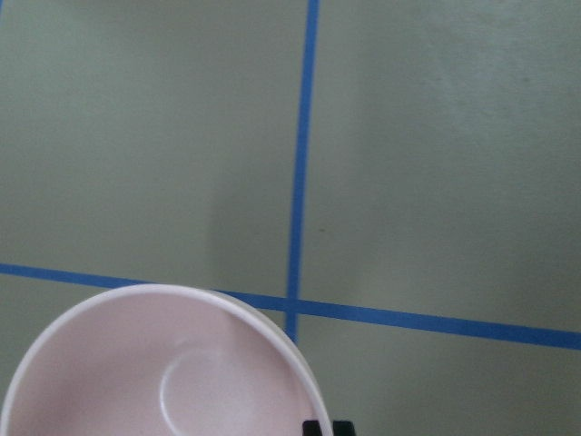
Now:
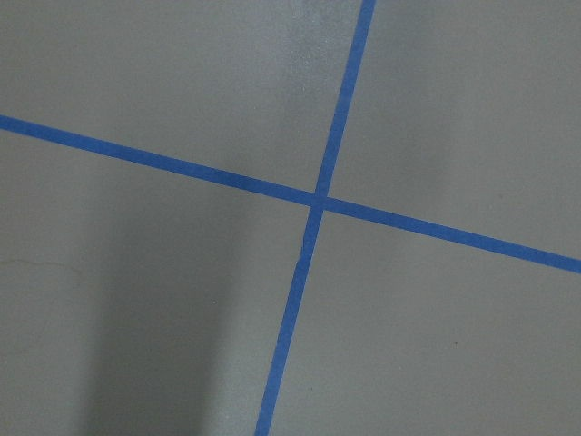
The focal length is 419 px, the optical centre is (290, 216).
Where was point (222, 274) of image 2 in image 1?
out of view
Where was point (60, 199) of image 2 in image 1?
[554, 409]
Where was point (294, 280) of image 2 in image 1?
out of view
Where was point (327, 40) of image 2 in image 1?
out of view
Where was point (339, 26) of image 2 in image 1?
out of view
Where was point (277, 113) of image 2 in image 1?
out of view
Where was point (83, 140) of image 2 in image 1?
[569, 331]
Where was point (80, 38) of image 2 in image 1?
[537, 209]
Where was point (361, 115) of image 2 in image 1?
out of view
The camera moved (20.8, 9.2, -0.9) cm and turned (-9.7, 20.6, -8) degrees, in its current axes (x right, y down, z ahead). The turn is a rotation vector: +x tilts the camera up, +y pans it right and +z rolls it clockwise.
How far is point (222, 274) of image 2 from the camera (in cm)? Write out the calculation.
In image 1: out of view, so can't triangulate
Depth ≈ 30.7 cm
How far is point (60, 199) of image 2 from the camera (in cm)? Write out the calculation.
In image 1: (554, 409)
Lens distortion: small
Without the rotation = (554, 409) rotated by (9.7, -20.6, 8) degrees = (349, 329)
Disparity in x = 349 - 60 = 289 px
Pixels from centre = 349 - 290 = 59 px
Depth = (focal length × move right - pixels from centre × move ahead) / disparity = (419 × 20.8 - 59 × (-0.9)) / 289 = (8715.2 - (-53.1)) / 289 = 8768.3 / 289 = 30.3 cm
